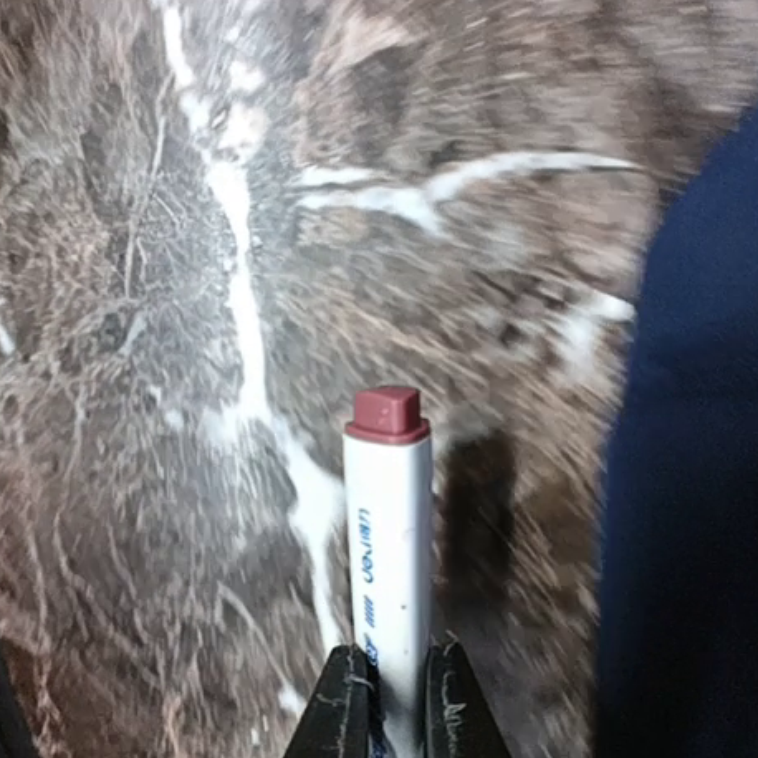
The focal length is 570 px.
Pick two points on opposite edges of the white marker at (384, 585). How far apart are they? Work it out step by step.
Real size ≈ 1.2 cm
Edge pixels: (351, 585), (429, 585)
Size in the image = 429 - 351 = 78 px
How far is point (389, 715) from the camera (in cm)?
7.2
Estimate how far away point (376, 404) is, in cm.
7.8
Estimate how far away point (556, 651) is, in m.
0.123
